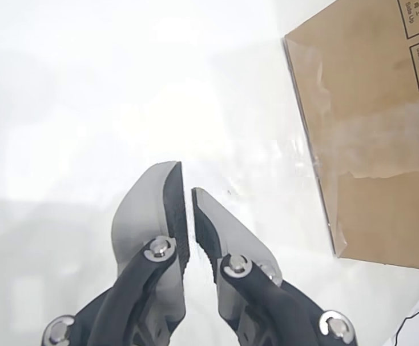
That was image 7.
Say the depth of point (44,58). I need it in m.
approximately 0.17 metres
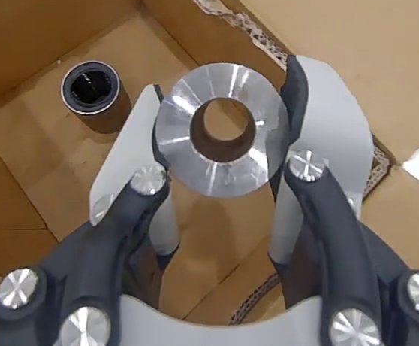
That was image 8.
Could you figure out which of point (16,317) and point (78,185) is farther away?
point (78,185)
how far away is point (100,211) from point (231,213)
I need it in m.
approximately 0.28 metres
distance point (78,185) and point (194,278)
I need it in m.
approximately 0.14 metres
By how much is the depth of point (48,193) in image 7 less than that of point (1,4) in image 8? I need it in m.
0.12 metres
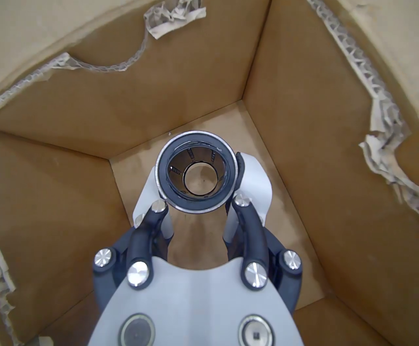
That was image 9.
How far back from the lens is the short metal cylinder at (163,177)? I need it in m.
approximately 0.09 metres
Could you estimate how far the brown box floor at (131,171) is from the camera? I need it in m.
approximately 0.23 metres
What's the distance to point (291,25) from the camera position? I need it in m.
approximately 0.09 metres
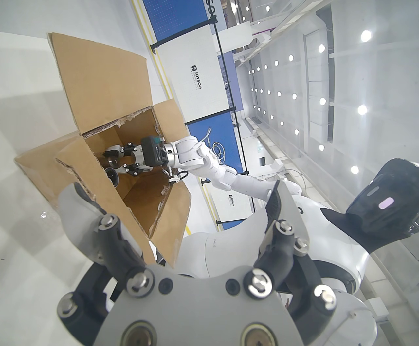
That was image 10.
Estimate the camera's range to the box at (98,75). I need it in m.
approximately 0.23 metres
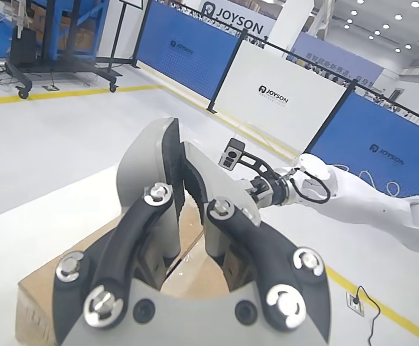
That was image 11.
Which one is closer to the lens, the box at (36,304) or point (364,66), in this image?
the box at (36,304)
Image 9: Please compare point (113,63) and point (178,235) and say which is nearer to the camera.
point (113,63)
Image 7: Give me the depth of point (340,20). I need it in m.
approximately 0.23 metres
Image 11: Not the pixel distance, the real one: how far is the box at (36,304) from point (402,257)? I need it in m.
approximately 2.90 metres
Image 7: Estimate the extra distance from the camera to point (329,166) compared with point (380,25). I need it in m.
approximately 0.06 metres
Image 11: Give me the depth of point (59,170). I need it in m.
approximately 1.38 metres
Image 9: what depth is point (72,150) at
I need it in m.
approximately 0.17 metres
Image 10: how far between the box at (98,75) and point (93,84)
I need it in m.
approximately 0.02 metres
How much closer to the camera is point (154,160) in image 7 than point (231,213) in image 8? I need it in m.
0.17 metres
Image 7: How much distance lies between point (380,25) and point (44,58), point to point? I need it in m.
approximately 0.24 metres
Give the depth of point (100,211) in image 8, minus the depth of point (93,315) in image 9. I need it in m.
-0.03 metres
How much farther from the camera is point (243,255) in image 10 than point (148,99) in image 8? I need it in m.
0.39 metres
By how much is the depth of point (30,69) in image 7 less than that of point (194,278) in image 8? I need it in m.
0.20 metres
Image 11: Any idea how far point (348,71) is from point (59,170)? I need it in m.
approximately 4.63 metres
